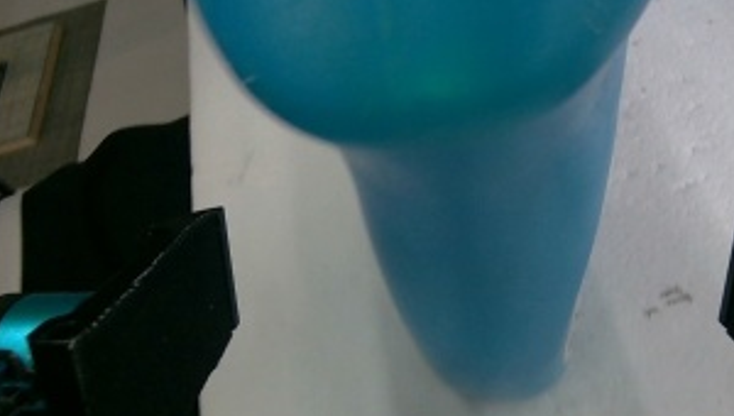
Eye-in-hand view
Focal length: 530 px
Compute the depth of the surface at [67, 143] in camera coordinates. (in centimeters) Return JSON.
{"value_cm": 125.4}
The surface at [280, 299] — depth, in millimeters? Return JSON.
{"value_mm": 202}
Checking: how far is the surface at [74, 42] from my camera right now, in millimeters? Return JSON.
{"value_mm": 1447}
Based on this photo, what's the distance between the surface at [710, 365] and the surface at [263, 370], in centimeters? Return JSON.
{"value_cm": 14.5}
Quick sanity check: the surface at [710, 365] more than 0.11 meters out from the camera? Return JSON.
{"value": true}
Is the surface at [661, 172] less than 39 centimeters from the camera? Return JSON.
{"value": true}
